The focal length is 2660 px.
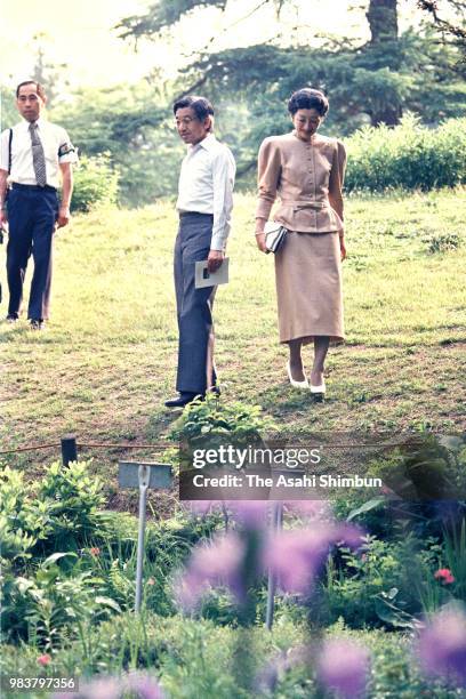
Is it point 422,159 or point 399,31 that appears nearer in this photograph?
point 399,31

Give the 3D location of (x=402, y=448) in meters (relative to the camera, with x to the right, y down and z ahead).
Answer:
(0.56, 0.33, 8.76)

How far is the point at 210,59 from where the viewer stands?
14.1 m

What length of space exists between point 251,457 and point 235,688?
6.54 feet

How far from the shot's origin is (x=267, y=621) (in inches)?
296

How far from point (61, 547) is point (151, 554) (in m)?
0.30

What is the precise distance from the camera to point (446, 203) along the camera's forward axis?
42.7 ft

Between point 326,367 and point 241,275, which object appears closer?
point 326,367

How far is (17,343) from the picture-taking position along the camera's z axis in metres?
12.1

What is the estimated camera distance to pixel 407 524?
834 centimetres

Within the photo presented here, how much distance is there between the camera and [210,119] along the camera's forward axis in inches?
397

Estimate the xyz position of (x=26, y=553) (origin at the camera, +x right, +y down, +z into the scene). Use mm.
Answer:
(-672, 664, 8657)

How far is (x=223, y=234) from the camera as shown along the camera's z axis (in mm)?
10147

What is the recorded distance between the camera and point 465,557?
7814 millimetres

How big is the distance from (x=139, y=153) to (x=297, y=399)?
10.2 m

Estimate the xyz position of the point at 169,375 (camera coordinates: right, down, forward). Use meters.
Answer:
(-0.27, 0.11, 11.11)

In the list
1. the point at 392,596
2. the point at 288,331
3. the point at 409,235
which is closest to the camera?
the point at 392,596

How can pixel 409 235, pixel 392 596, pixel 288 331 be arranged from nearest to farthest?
1. pixel 392 596
2. pixel 288 331
3. pixel 409 235

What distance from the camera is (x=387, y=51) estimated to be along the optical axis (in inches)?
532

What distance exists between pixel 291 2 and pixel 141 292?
80.9 inches

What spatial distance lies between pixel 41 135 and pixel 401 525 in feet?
15.6

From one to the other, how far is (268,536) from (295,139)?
2.49 m

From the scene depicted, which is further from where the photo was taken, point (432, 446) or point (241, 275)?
point (241, 275)
